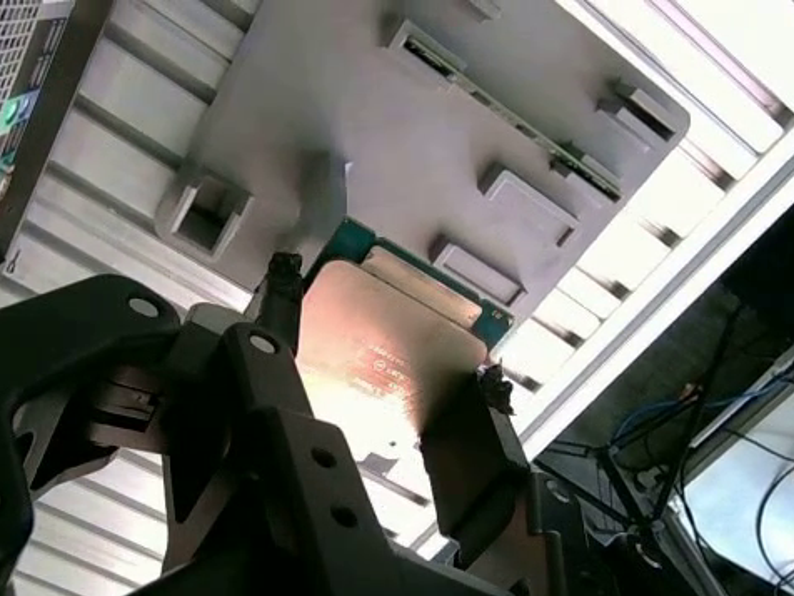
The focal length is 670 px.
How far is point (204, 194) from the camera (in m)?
0.353
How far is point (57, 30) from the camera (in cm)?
30.4
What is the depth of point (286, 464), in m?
0.081
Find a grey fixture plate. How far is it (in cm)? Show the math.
Position in the image: (317, 84)
Endpoints: (202, 122), (650, 172)
Size in pixels = √((650 − 202)² + (172 − 122)²) = 451 px
Actual size ≈ 24.1 cm
Depth = focal length × actual size / size in pixels = 670 × 24.1 / 451 = 35.8 cm
